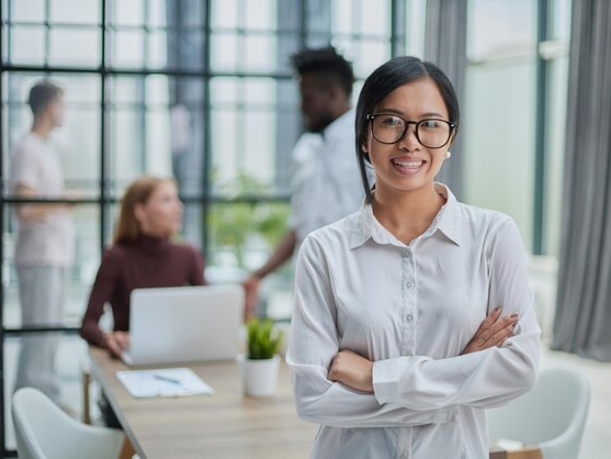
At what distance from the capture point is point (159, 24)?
4717 millimetres

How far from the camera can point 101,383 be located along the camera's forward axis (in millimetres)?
3106

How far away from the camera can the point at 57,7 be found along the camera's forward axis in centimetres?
448

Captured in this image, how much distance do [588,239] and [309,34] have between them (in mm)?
3127

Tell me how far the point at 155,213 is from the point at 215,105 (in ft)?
3.91

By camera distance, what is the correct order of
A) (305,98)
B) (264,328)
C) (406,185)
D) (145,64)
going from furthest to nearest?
(145,64) → (305,98) → (264,328) → (406,185)

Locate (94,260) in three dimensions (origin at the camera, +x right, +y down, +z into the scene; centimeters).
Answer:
(-97, 14, 455)

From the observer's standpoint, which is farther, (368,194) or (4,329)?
(4,329)

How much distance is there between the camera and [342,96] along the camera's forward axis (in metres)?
3.94

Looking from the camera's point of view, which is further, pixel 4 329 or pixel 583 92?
pixel 583 92

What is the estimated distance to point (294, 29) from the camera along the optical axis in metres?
4.75

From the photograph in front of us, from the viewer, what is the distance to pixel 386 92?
69.7 inches

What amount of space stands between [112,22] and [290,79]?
89 centimetres

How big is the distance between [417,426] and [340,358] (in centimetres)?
19

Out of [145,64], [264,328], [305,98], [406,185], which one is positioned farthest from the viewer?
[145,64]

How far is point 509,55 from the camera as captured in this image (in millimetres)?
8695

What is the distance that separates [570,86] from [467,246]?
5555 mm

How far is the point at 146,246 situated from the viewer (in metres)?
3.84

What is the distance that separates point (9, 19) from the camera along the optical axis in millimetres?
4407

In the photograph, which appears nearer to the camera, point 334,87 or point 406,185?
point 406,185

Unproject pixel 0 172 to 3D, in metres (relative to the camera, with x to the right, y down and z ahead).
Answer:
(-1.34, -0.25, 4.36)

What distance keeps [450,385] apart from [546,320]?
6255 millimetres

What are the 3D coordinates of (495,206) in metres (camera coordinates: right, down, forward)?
(1.75, -0.21, 9.19)
